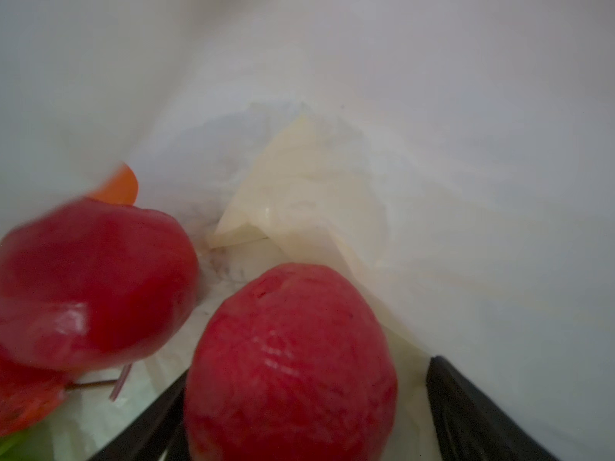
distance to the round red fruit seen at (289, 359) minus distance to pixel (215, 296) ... -6 centimeters
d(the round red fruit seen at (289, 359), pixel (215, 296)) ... 7 centimeters
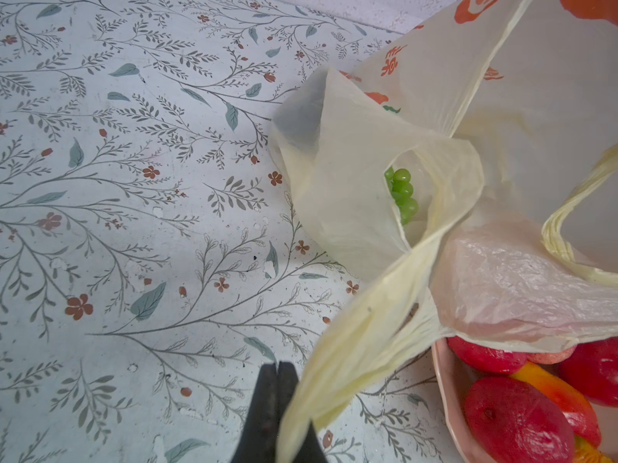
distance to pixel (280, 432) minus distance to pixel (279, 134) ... -23 centimeters
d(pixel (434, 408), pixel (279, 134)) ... 30 centimeters
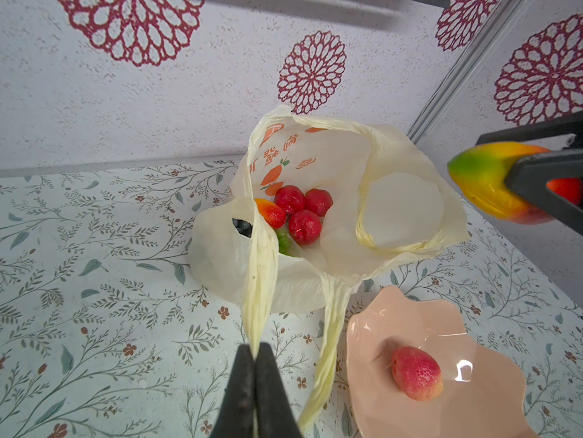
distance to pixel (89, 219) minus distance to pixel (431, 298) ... -12 centimeters
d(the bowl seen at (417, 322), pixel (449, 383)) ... 8 centimeters
